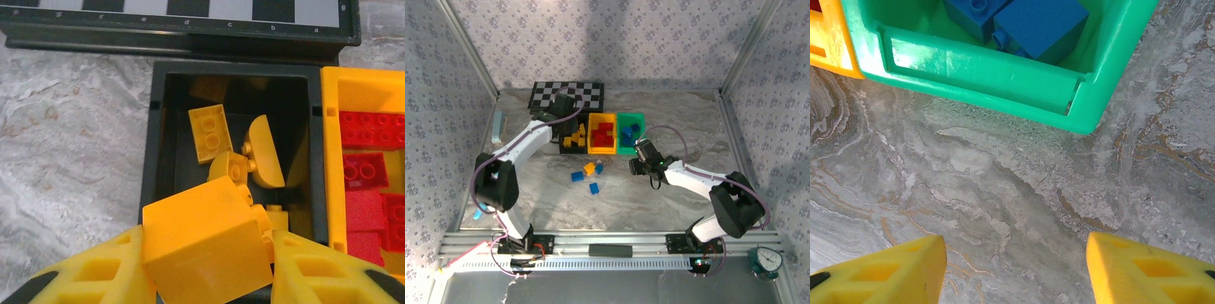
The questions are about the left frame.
(1) Could you tell me how far to the left or right the yellow bin at [330, 158] is from the fingers?
A) left by 3.2 in
B) right by 3.2 in
Solution: B
(2) the move, not forward, that aims the claw at the yellow brick at [202, 237] (inches)?
Solution: left by 0.1 in; up by 0.6 in
(3) how far r the fingers from the black bin at [161, 158]
A) 6.6 in
B) 3.7 in
Solution: B
(4) Determine if the end effector, advanced 2 in along its pointing direction, would still be short of the yellow bin at [330, 158].
A) No
B) Yes
Solution: B
